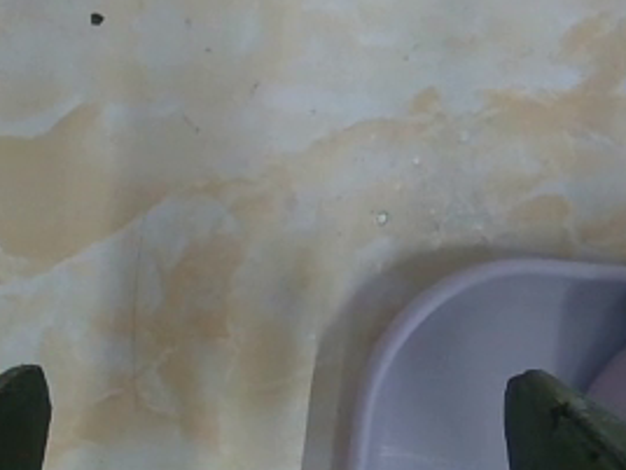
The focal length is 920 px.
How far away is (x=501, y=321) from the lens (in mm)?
201

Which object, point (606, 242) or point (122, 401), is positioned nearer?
point (122, 401)

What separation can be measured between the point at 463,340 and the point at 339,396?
0.030m

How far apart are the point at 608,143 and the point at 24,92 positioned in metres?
0.125

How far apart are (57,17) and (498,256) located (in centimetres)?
10.5

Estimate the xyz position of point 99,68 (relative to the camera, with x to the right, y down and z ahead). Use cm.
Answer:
(-4.2, -3.2, 17.9)

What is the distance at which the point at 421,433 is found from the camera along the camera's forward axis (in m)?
0.199

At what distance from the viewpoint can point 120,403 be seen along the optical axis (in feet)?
0.609

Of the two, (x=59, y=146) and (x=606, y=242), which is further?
(x=606, y=242)

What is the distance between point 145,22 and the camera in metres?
0.180

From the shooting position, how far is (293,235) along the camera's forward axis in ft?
0.627

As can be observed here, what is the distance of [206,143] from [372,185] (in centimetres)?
3.6

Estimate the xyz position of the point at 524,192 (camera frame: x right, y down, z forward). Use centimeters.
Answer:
(4.6, -0.9, 20.2)

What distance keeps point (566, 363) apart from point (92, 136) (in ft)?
0.374

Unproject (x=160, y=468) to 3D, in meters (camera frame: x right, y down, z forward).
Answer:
(-0.032, 0.049, 0.189)

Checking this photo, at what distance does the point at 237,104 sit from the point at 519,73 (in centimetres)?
6.2

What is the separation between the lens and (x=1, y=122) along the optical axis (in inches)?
6.90

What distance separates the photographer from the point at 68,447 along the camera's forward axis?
184mm

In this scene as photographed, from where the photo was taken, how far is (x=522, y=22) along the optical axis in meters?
0.198

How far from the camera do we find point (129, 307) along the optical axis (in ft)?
0.604
